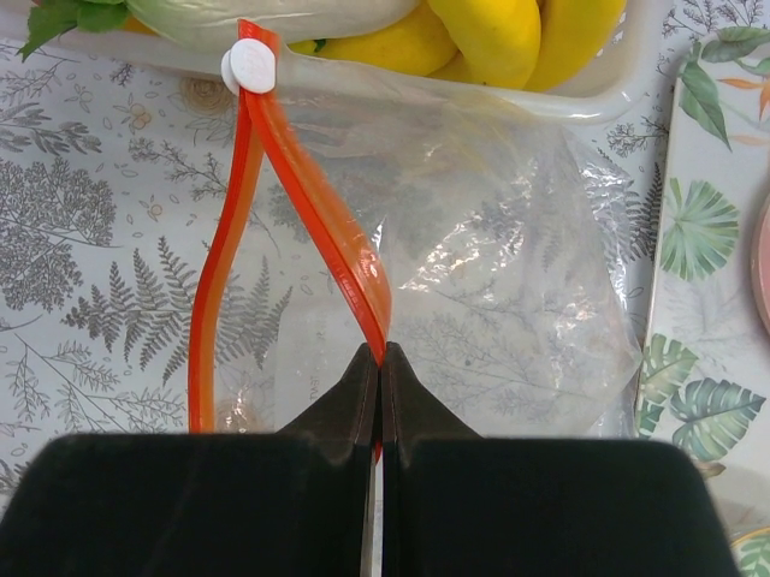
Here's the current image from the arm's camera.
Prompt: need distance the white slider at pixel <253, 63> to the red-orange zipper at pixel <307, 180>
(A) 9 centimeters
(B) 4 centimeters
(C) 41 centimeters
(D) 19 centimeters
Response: B

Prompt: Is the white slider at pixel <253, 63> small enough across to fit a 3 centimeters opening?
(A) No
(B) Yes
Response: B

